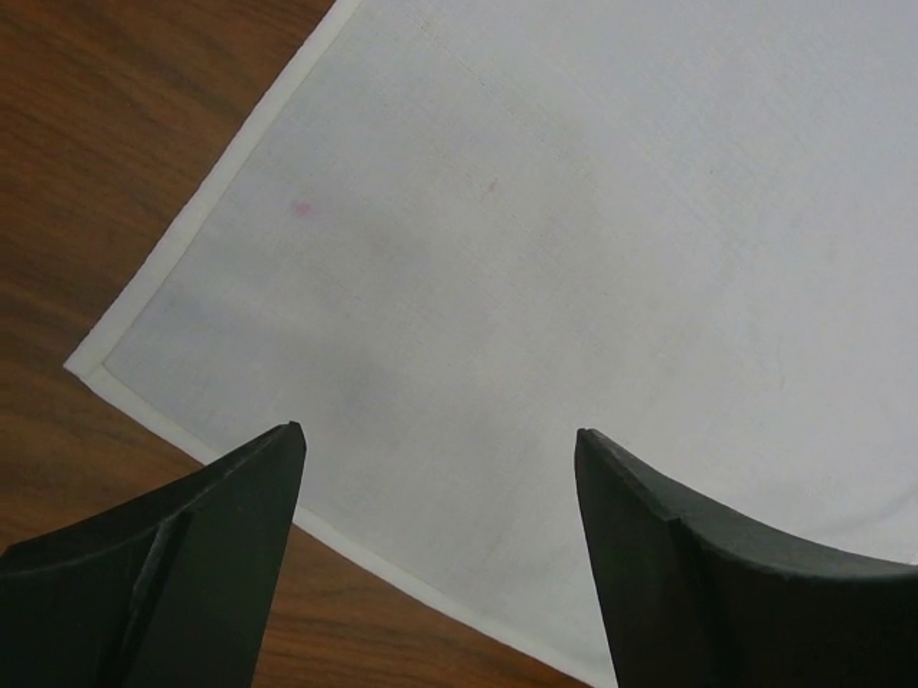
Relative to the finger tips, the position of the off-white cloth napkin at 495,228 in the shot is higher.
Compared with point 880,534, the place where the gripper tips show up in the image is higher.
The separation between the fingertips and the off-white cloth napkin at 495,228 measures 0.143 meters.
